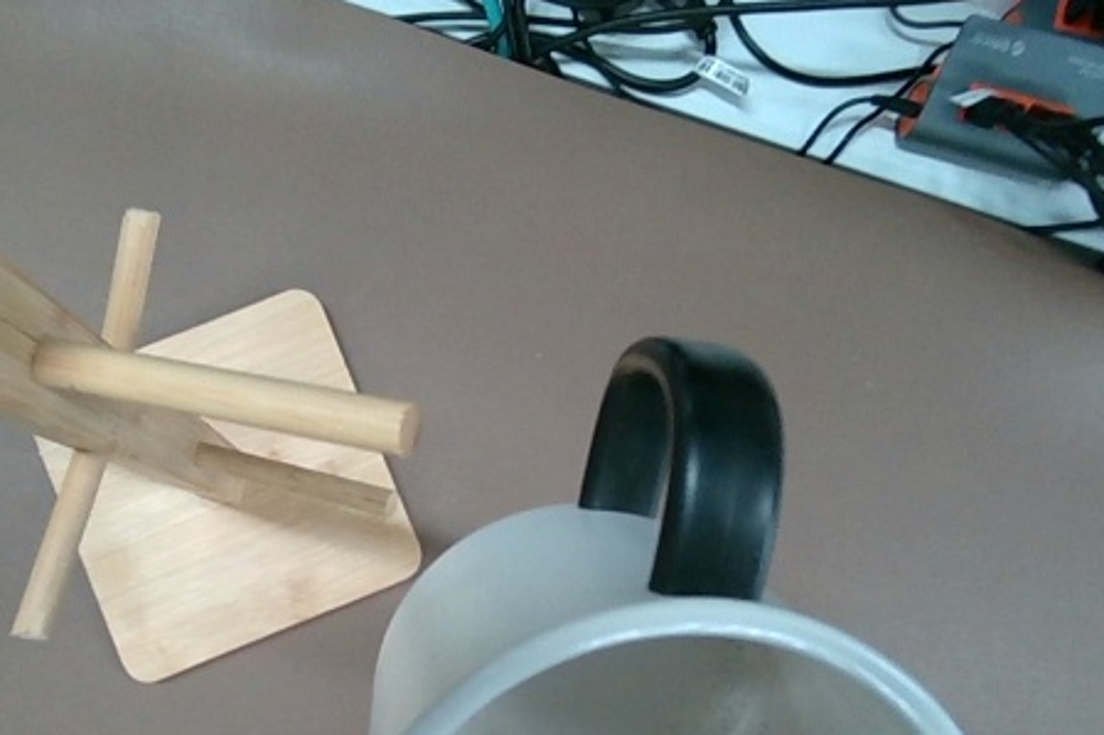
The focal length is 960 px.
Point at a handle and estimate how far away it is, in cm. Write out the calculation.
Position in the image: (689, 438)
Edge pixels: (667, 594), (698, 345)
Size in pixels = √((698 − 667)² + (594 − 345)²) = 251 px
Physical size ≈ 3.5 cm
Distance = focal length × physical size / size in pixels = 960 × 3.5 / 251 = 13.4 cm
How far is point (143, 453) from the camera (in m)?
0.292
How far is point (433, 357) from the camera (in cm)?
49.9
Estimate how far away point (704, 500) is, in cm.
12.2
